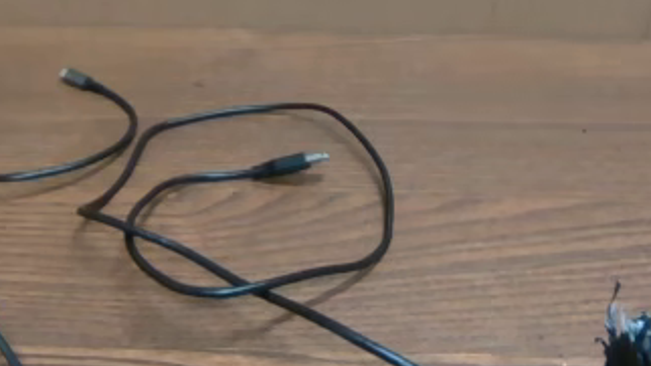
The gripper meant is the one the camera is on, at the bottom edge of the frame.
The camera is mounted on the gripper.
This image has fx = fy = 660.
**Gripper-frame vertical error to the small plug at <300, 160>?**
down 13.6 cm

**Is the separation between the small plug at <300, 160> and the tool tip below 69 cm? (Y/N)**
Y

